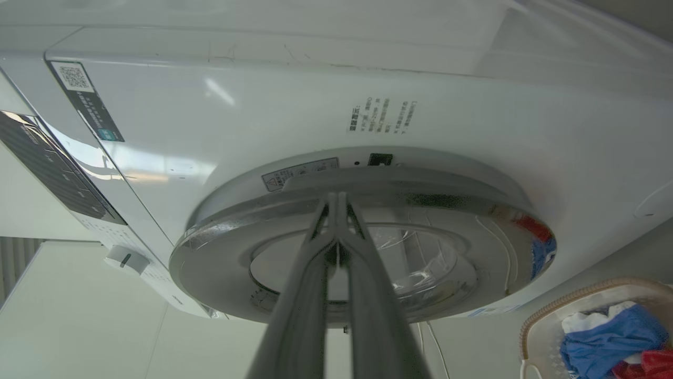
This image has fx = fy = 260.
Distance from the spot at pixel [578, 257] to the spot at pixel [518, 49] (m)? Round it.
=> 0.40
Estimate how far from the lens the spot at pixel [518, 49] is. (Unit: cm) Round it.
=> 23
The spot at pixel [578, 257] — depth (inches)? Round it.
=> 17
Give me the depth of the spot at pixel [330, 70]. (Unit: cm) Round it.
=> 19
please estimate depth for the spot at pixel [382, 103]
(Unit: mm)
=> 203
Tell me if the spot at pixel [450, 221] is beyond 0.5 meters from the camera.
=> nope
